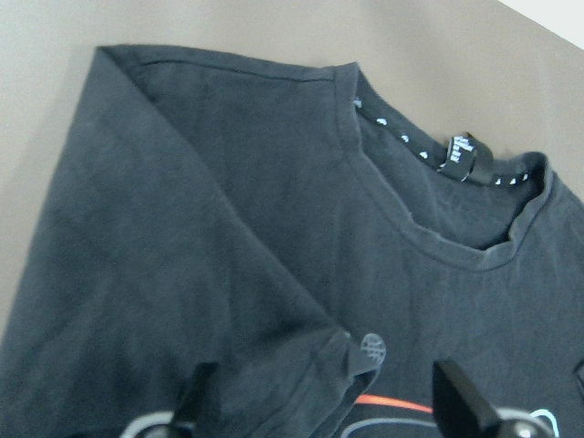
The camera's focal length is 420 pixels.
camera-to-surface at (241, 99) distance (mm) = 259
the surface at (85, 46) compared to the surface at (52, 384), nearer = surface at (52, 384)
the surface at (472, 315) camera distance (mm) = 284
the surface at (29, 33) observed depth (mm) = 210
the surface at (159, 185) depth value (mm) = 218
the surface at (472, 315) → the surface at (118, 74) length (mm) = 262
d(the surface at (52, 384), the surface at (241, 99)) (mm) = 178
distance camera to the surface at (118, 74) (mm) = 227
